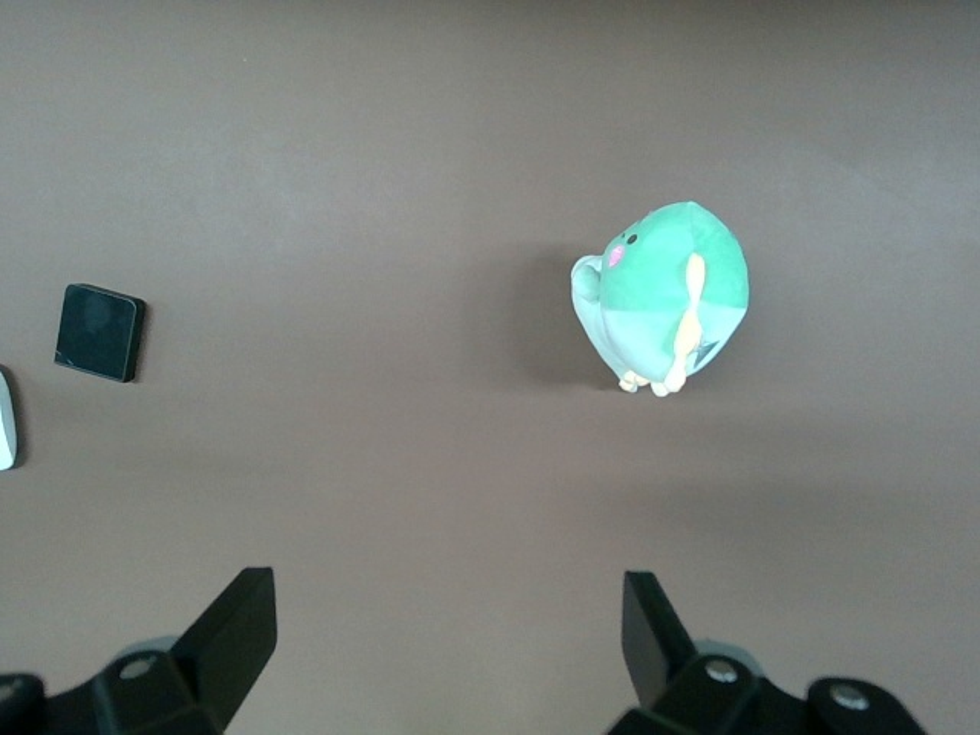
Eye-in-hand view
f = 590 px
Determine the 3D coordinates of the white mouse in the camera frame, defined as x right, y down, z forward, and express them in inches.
-19.4, 2.5, 23.4
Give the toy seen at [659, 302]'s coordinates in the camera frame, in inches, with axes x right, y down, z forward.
4.4, -1.8, 15.7
